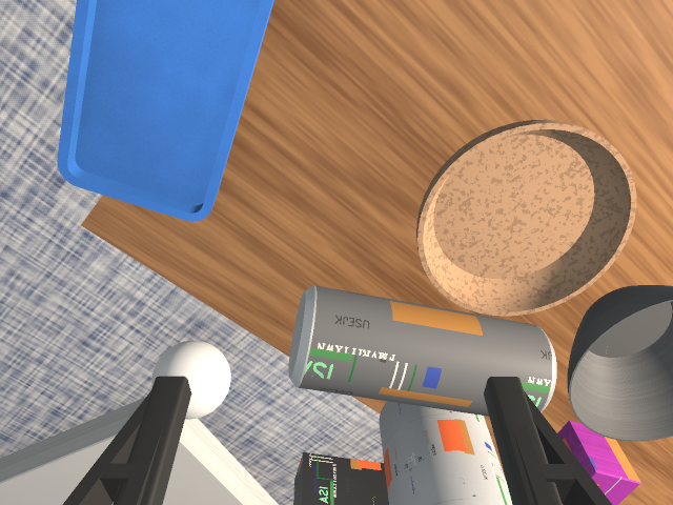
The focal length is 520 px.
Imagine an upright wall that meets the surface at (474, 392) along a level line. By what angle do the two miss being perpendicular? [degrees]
6°
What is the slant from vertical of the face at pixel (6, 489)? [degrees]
90°
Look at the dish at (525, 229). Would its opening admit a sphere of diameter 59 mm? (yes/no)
yes
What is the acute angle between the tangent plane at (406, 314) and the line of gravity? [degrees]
5°
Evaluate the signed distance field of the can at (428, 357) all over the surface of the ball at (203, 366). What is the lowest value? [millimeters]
36 mm
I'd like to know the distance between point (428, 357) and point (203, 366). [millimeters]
118 mm
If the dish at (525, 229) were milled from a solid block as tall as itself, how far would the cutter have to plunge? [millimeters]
18 mm
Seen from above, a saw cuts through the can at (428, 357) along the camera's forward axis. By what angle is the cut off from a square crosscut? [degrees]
13°
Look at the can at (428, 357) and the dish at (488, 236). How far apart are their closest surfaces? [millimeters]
5 mm
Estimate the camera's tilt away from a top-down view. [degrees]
31°
